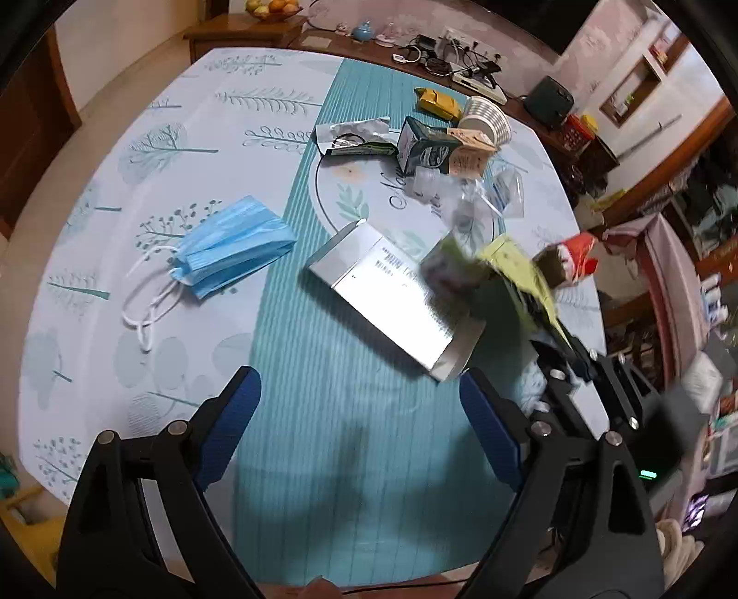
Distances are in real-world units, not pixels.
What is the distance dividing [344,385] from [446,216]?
19.1 cm

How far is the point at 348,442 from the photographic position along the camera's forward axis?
0.575 feet

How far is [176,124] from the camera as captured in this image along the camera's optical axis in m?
0.24

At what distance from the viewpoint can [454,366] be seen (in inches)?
7.92

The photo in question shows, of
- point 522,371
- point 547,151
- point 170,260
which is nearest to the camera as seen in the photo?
point 170,260

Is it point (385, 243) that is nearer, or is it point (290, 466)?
point (290, 466)

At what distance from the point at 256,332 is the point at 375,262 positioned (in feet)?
0.33

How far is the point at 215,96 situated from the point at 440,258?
344 millimetres

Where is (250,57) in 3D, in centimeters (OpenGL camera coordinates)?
(-18.4, 38.8, -32.7)

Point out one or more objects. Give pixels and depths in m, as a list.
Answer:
- yellow-green bag (521, 272): 0.188 m
- checked paper cup (484, 120): 0.290 m
- torn red pack (571, 258): 0.243 m
- silver box (392, 299): 0.199 m
- yellow pack (437, 99): 0.342 m
- green carton (425, 148): 0.250 m

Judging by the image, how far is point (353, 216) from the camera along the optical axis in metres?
0.24

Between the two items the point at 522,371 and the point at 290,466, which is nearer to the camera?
the point at 290,466

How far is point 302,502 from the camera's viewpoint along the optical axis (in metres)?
0.15

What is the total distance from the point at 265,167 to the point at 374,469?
27.2 cm

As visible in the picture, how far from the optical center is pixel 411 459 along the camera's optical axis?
7.08 inches

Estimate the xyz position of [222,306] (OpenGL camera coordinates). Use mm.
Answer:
(-100, -12, -188)

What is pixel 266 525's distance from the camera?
0.450ft

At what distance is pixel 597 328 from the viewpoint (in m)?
0.29
